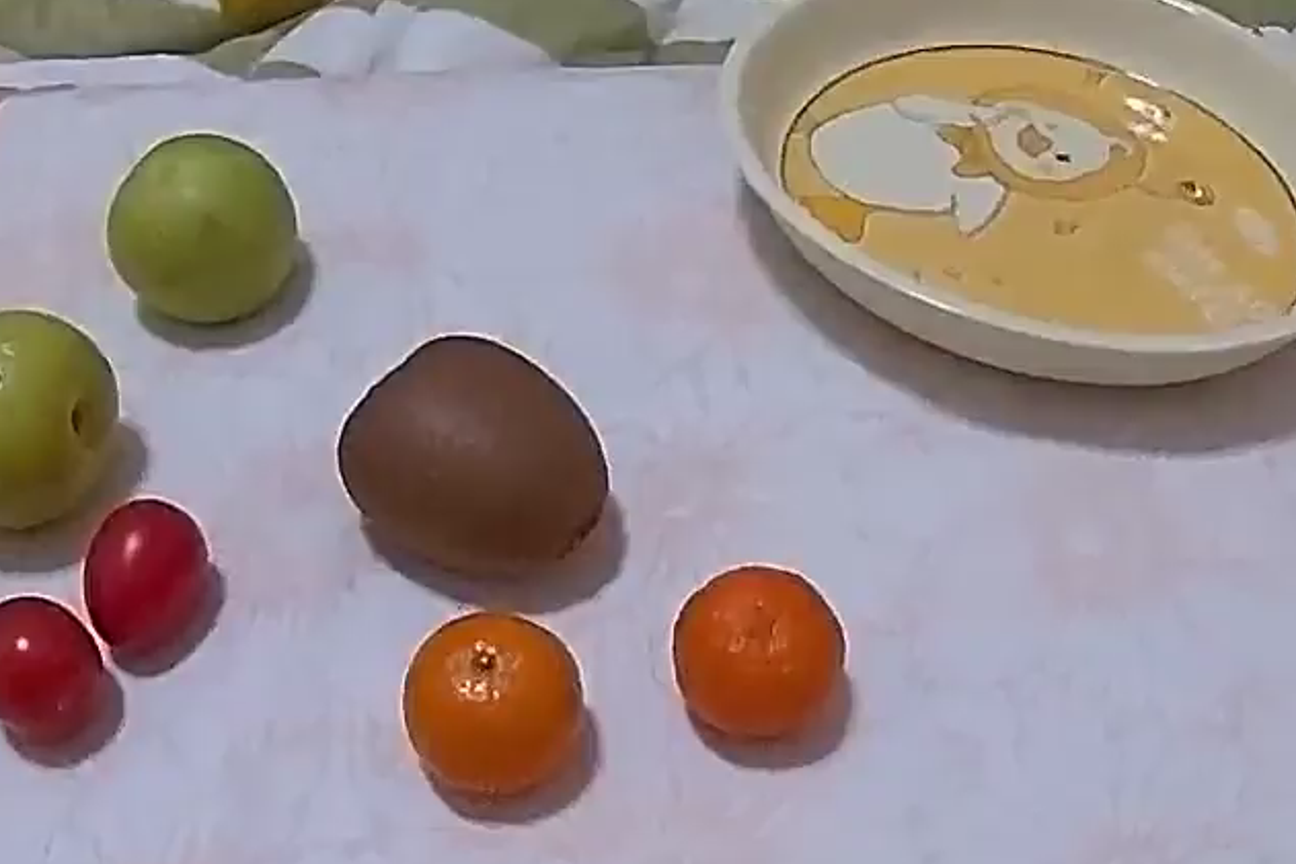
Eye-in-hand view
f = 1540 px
Prompt: If a sideways scanning beam hits the apple at (7, 413) after the brown kiwi at (475, 468), is it travelling toward the right or left? Format: JSON
Response: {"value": "left"}

Prompt: Sweeping the apple at (7, 413) closer to the brown kiwi at (475, 468): fingers go on which side of the apple at (7, 413), left or right, in the camera view? Format: JSON
Response: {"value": "left"}

